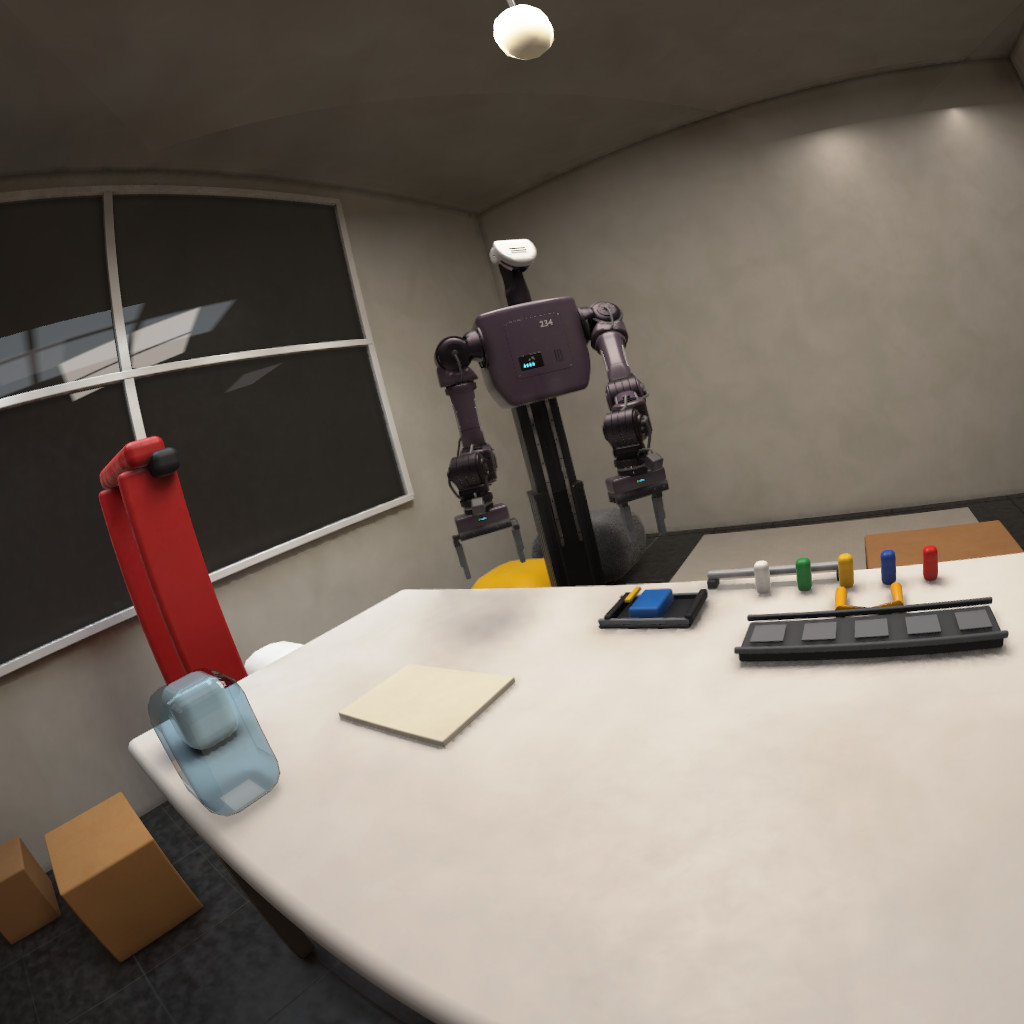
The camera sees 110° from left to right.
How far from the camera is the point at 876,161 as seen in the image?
2.387 metres

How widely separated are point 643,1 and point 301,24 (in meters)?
1.535

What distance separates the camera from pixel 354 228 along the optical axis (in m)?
3.072

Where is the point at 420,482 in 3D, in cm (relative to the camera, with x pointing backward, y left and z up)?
(-338.9, 58.8, 18.9)

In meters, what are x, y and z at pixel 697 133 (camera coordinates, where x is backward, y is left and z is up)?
(-2.986, -1.327, 2.707)

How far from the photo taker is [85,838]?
1097 mm

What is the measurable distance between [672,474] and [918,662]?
350.0 centimetres

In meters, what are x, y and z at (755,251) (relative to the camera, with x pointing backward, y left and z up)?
(-3.088, -1.666, 1.782)

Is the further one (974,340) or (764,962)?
(974,340)

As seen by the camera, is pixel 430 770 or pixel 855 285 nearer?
pixel 430 770

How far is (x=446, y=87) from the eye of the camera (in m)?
2.164

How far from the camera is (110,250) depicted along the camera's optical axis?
177.2 cm

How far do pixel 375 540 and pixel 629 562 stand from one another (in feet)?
5.079

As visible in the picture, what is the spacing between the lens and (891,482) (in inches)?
118.63

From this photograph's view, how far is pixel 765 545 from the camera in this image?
10.331ft

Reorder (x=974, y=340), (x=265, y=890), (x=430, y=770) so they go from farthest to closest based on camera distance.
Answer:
(x=974, y=340), (x=430, y=770), (x=265, y=890)

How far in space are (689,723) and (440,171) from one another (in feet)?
12.267

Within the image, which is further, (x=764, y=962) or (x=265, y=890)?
(x=265, y=890)

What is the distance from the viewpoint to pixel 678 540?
3.808m

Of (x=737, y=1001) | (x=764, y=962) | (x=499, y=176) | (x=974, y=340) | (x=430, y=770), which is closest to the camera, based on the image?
(x=737, y=1001)

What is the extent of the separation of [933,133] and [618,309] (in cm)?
317.5

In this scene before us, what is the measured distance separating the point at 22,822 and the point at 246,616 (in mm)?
1506

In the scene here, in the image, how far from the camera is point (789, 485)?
11.323 feet
